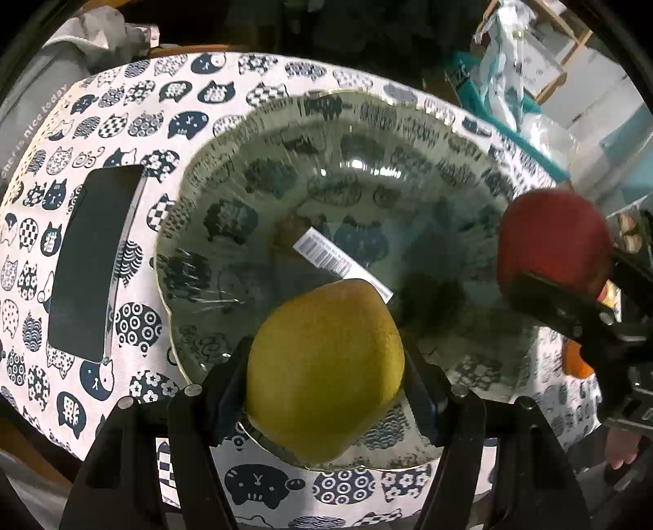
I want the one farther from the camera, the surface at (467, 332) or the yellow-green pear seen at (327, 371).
The surface at (467, 332)
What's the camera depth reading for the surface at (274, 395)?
0.075 m
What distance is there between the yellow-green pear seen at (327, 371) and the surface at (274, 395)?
0.019 m
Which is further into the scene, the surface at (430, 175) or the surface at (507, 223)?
The surface at (430, 175)
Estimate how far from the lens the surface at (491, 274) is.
0.174 m
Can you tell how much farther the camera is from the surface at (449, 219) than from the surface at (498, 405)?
0.127 m
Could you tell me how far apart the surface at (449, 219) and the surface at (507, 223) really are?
0.099 m
